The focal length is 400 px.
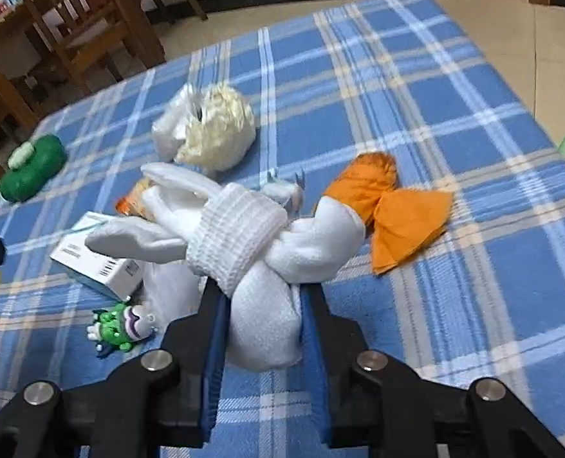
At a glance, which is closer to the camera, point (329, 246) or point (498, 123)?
point (329, 246)

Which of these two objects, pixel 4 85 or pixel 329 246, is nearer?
pixel 329 246

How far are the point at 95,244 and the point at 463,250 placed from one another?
166 millimetres

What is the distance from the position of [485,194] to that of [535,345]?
8.9cm

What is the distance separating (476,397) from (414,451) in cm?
2.0

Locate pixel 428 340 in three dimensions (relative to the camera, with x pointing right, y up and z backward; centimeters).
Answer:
(6.5, -5.1, -16.4)

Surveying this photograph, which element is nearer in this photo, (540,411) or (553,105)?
(540,411)

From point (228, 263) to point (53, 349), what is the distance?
204 millimetres

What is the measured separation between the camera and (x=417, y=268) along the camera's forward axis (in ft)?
0.615

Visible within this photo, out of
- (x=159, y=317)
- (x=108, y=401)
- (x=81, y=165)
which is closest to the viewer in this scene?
(x=108, y=401)

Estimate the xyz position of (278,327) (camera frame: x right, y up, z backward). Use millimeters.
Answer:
(-1, -27, -107)

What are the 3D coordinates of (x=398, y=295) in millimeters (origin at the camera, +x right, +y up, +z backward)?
(56, -33, -183)

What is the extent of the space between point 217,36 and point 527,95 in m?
1.582

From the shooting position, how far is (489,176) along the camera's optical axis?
0.202m

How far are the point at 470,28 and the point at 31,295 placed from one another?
5.178ft

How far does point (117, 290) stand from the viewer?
0.214 m

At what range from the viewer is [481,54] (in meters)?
0.270

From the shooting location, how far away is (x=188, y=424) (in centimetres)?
6.7

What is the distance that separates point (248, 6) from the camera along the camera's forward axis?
6.696ft

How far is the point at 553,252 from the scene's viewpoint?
16.3 centimetres

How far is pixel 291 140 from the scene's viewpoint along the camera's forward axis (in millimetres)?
280

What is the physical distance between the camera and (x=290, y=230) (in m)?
0.115

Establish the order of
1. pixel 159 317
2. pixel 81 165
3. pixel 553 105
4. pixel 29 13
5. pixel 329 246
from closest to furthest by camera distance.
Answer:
pixel 329 246 < pixel 159 317 < pixel 81 165 < pixel 553 105 < pixel 29 13
